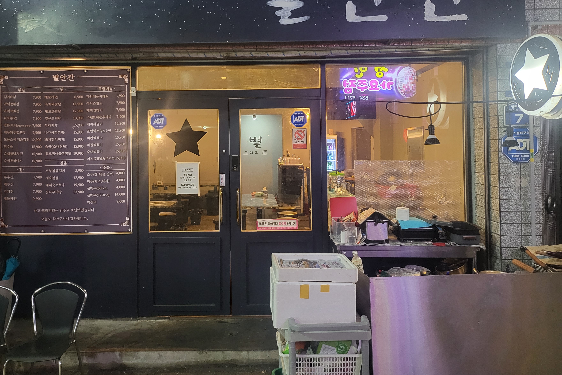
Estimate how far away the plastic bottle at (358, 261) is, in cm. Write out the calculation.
Opposite edges: (352, 252), (363, 272)
Physical size ≈ 14.9 cm
Size in pixels = √((363 − 352)² + (272 − 252)²) = 23 px
Focal length ≈ 440 px
Depth = focal length × physical size ÷ size in pixels = 440 × 14.9 ÷ 23 = 285.0 cm
